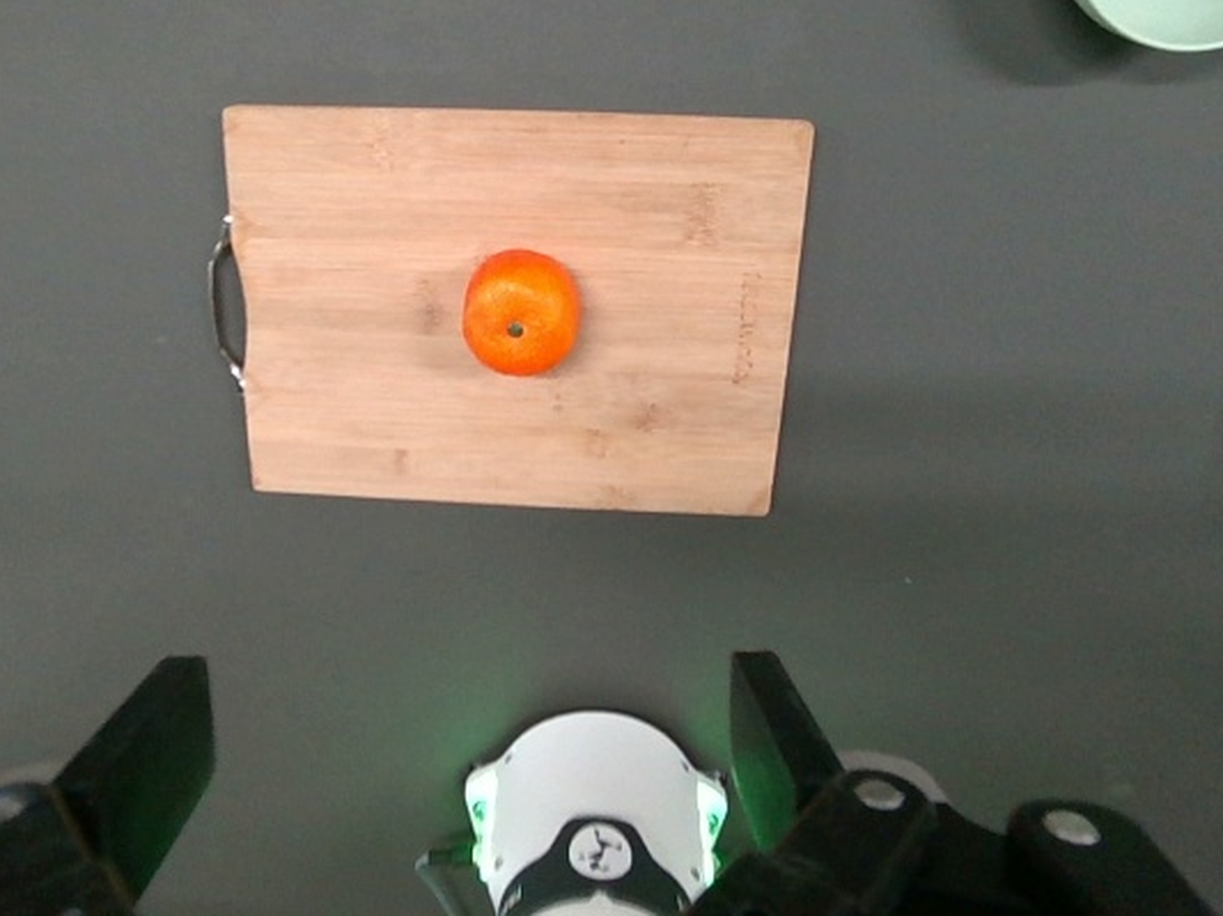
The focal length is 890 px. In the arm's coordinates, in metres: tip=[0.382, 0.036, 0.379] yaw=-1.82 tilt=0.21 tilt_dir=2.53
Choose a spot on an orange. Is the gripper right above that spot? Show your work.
Orange: pixel (519, 306)
Where the gripper would land: (555, 320)
Gap right in the picture ≈ -0.018 m
Gap up in the picture ≈ 0.008 m
Picture right, in the arm's axes = (cos(yaw), sin(yaw)) = (cos(-1.82), sin(-1.82)) = (-0.247, -0.969)
Picture up, in the arm's axes = (-sin(yaw), cos(yaw)) = (0.969, -0.247)
Move = gap right × picture right + gap up × picture up = -0.018 × (-0.247, -0.969) + 0.008 × (0.969, -0.247) = (0.012, 0.015) m
New position = tip + move = (0.382, 0.036) + (0.012, 0.015) = (0.394, 0.051) m
Length of the move = √(0.012² + 0.015²) = 0.019 m
Lined up (within 0.02 m)? 0.019 < 0.02, so yes
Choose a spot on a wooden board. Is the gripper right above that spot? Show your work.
Wooden board: pixel (368, 210)
Where the gripper would land: (555, 320)
Gap right in the picture ≈ -0.110 m
Gap up in the picture ≈ 0.054 m
Picture right, in the arm's axes = (cos(yaw), sin(yaw)) = (cos(-1.82), sin(-1.82)) = (-0.247, -0.969)
Picture up, in the arm's axes = (-sin(yaw), cos(yaw)) = (0.969, -0.247)
Move = gap right × picture right + gap up × picture up = -0.110 × (-0.247, -0.969) + 0.054 × (0.969, -0.247) = (0.079, 0.093) m
New position = tip + move = (0.382, 0.036) + (0.079, 0.093) = (0.461, 0.129) m
Length of the move = √(0.079² + 0.093²) = 0.122 m
Lined up (within 0.02 m)? 0.122 ≥ 0.02, so no
